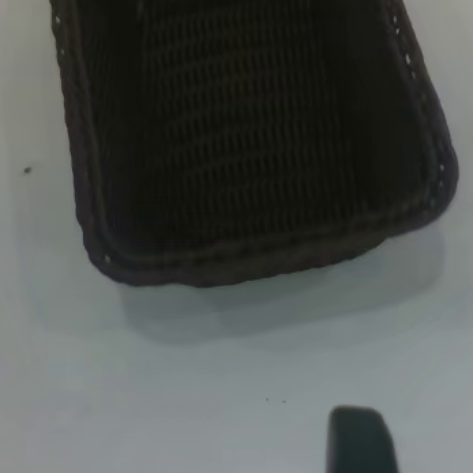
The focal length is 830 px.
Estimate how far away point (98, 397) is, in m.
0.488
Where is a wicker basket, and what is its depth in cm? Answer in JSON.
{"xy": [251, 117], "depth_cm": 55.6}
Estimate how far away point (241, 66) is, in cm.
57.5
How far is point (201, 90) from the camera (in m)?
0.568
